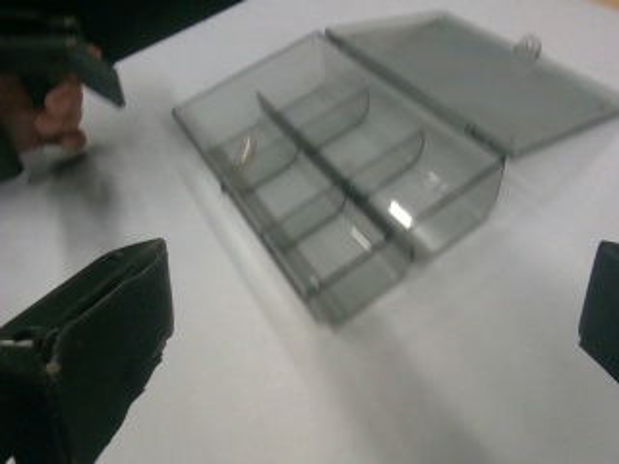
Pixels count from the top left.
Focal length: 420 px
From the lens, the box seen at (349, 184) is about 261 millimetres away.
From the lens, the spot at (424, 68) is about 325 millimetres away.
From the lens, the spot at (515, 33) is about 325 millimetres away.
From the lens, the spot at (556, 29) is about 317 millimetres away.
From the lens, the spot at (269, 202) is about 284 millimetres away.
